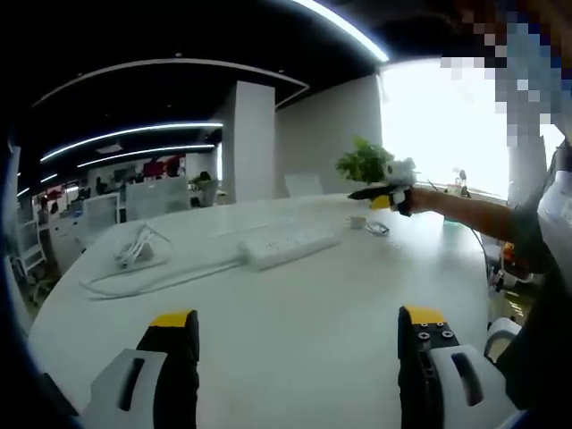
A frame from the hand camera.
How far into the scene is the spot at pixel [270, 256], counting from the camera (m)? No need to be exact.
Looks like 0.31 metres.
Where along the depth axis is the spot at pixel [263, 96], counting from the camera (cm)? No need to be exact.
Roughly 270 centimetres.
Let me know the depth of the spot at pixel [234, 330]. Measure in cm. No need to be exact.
Looks like 16 centimetres.
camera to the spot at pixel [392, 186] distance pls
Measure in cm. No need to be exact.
Maybe 43 centimetres.
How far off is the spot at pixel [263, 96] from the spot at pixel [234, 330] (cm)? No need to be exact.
About 340 centimetres apart.
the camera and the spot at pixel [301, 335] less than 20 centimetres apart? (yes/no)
yes
